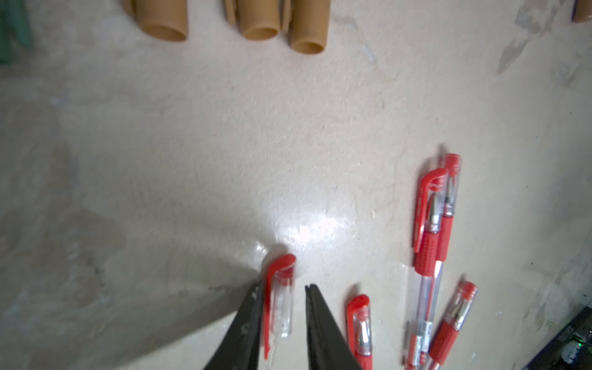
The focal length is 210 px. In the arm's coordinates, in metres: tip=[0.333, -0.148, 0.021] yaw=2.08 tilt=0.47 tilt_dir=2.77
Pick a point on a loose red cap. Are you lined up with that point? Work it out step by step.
Loose red cap: at (280, 298)
Going straight down, the gripper lands at: (279, 292)
Gap right in the image ≈ 0.001 m
Gap up in the image ≈ -0.004 m
Image right, in the arm's axes = (cos(yaw), sin(yaw)) = (cos(2.08), sin(2.08)) = (-0.487, 0.873)
Image up, in the arm's axes = (-sin(yaw), cos(yaw)) = (-0.873, -0.487)
Move = gap right × image right + gap up × image up = 0.001 × (-0.487, 0.873) + (-0.004) × (-0.873, -0.487) = (0.003, 0.003) m
New position = tip + move = (0.333, -0.148) + (0.003, 0.003) = (0.336, -0.145) m
Length of the move = √(0.003² + 0.003²) = 0.004 m
Lined up (within 0.02 m)? 0.004 < 0.02, so yes
